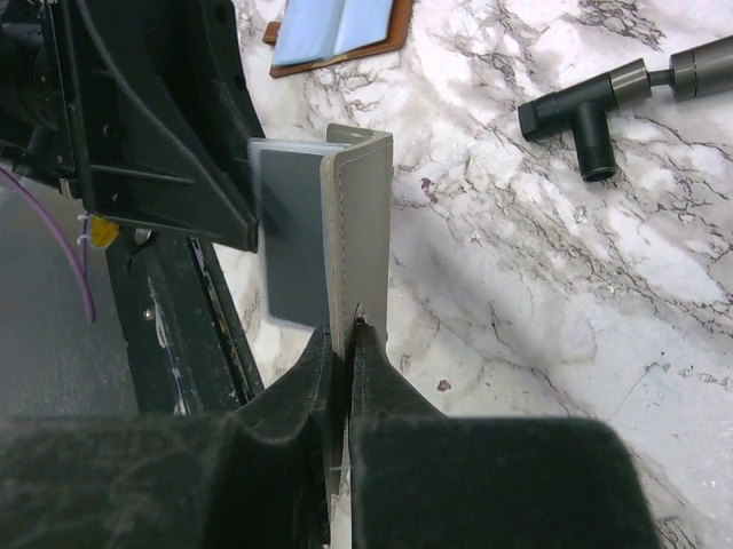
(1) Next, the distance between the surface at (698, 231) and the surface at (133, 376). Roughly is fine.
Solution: 20in
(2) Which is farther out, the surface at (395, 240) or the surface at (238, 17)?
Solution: The surface at (238, 17)
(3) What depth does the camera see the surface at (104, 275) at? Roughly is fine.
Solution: 21in
